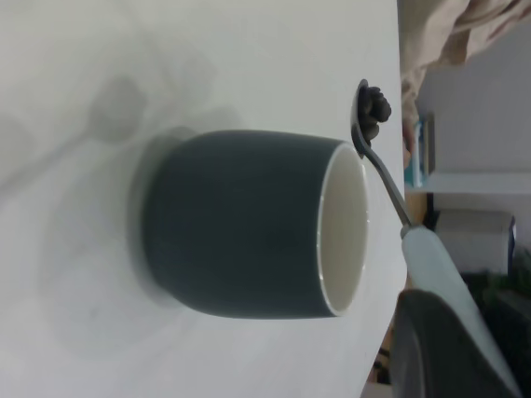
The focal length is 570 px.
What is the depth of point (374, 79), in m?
0.684
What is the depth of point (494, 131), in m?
1.715
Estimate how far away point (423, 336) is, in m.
0.105
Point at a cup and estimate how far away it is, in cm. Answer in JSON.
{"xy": [254, 216], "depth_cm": 24.5}
